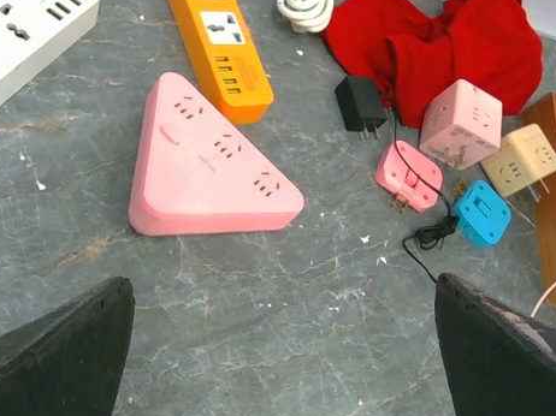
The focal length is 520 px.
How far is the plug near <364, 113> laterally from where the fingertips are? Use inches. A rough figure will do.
From here, 3 in to the right.
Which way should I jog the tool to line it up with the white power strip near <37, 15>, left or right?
Going by the photo, left.
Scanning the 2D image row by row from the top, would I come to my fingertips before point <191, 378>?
Yes.
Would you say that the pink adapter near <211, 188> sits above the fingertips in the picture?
Yes.
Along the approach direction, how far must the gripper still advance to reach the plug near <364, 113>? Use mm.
Estimated 312 mm.
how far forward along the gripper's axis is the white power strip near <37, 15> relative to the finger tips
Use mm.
Roughly 273 mm ahead of the tips.
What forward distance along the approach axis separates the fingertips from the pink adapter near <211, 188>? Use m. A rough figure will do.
0.17 m forward.
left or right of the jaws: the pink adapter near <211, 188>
Left, as far as I can tell.
